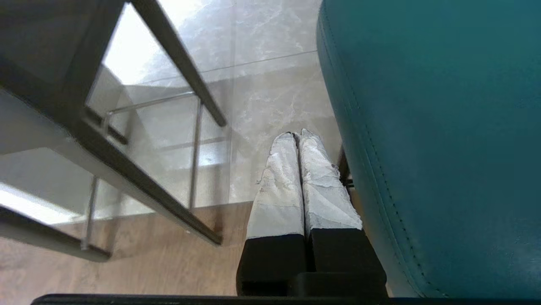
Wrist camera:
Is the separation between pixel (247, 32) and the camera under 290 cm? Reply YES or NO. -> YES
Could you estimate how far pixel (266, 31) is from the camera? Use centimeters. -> 120.2 cm
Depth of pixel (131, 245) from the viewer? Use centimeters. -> 81.5 cm
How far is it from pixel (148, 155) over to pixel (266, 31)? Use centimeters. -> 72.1 cm
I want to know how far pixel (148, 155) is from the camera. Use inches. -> 38.3 in
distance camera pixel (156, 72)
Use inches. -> 47.4 in
